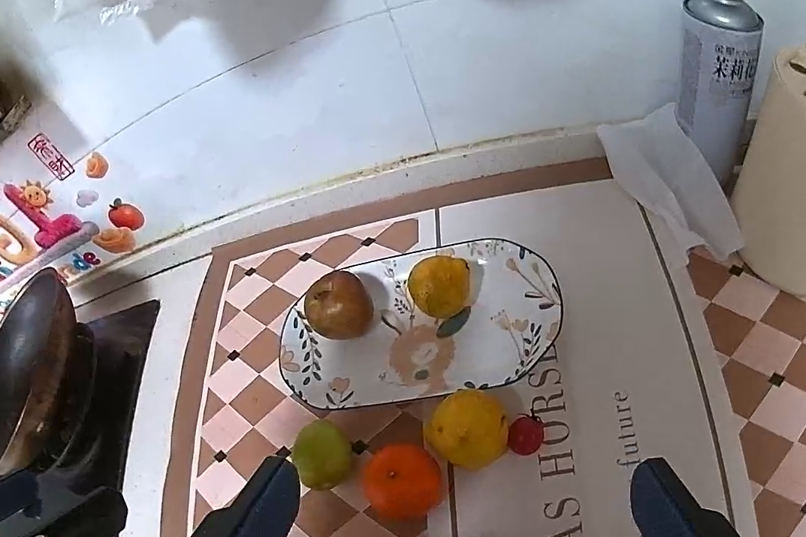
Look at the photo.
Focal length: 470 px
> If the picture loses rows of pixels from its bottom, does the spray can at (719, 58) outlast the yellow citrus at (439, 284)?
Yes
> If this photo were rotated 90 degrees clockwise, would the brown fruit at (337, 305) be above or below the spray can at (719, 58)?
Above
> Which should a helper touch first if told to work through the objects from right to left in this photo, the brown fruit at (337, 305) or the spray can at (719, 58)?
The spray can
